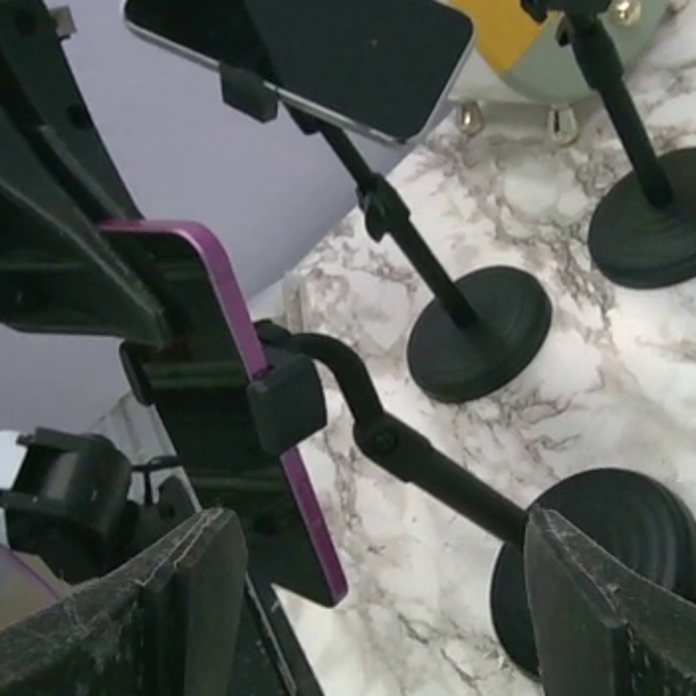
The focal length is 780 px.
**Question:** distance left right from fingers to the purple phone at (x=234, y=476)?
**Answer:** 5.3 cm to the left

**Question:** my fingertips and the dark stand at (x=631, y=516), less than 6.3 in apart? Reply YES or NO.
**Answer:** NO

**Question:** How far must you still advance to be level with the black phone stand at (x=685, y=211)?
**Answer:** 33.1 cm

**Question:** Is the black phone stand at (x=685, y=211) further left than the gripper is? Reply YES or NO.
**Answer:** NO

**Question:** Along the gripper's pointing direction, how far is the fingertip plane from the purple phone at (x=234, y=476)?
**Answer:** 7.5 cm

